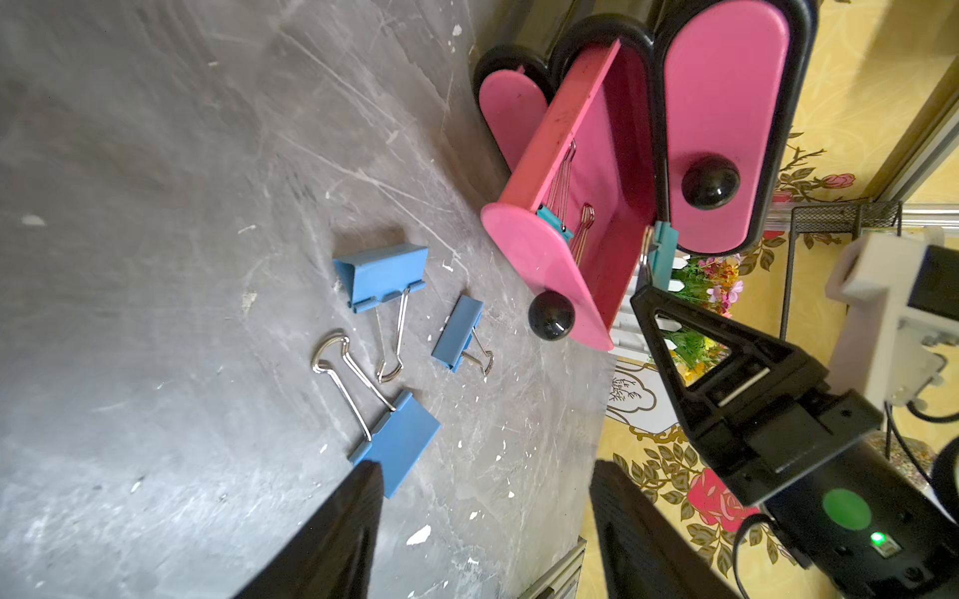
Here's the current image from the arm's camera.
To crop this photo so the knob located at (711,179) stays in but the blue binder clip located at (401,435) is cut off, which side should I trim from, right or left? left
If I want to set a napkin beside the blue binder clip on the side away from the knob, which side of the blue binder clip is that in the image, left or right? left
